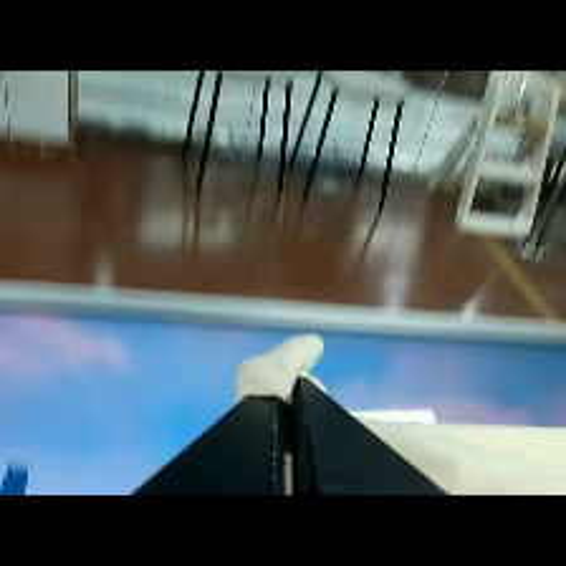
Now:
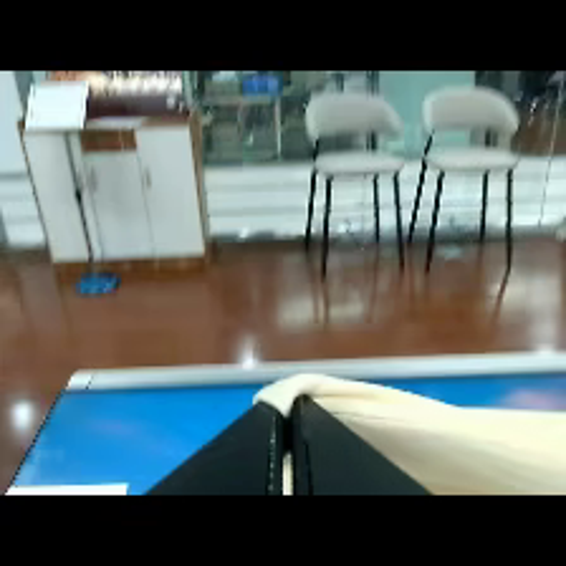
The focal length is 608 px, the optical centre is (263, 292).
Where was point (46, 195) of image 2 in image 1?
out of view
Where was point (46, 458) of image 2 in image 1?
out of view
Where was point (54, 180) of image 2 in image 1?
out of view
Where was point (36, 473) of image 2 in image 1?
out of view
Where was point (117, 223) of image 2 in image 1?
out of view
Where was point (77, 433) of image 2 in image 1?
out of view
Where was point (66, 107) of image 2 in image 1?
out of view
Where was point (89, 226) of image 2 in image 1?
out of view
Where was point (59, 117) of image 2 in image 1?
out of view
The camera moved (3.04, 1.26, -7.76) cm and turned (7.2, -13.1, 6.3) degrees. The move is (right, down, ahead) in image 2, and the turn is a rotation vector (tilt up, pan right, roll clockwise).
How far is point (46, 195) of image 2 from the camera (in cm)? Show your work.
In image 1: out of view, so can't triangulate
Depth ≈ 263.7 cm
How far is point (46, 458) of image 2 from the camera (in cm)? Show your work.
In image 1: out of view, so can't triangulate
Depth ≈ 110.4 cm
